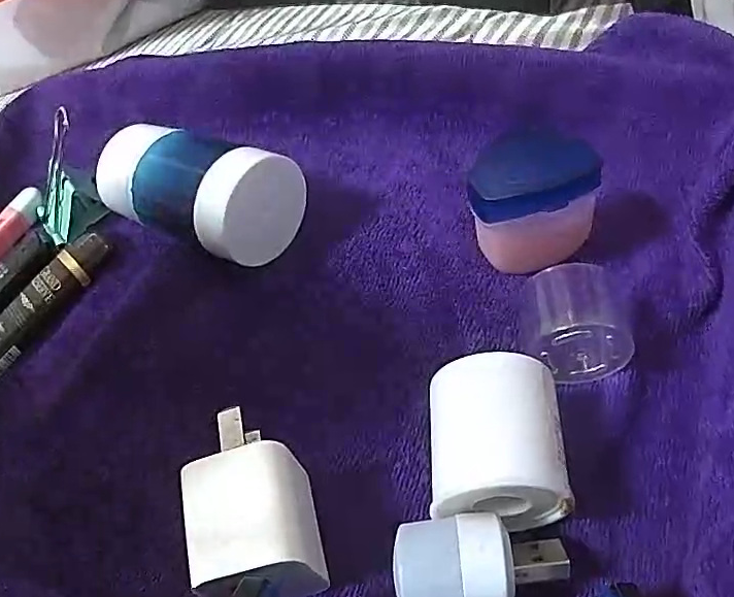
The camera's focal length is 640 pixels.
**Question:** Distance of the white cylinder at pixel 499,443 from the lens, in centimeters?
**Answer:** 11.9 cm or so.

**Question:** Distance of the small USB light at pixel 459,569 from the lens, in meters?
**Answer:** Maybe 0.113 m.

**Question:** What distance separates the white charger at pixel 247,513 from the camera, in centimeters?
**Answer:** About 12.3 cm.

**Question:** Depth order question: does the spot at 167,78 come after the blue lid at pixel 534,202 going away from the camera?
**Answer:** Yep.

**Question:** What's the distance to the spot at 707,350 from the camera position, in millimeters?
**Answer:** It's 136 mm away.

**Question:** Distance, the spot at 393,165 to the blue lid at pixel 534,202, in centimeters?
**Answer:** Best guess: 7.3 cm.

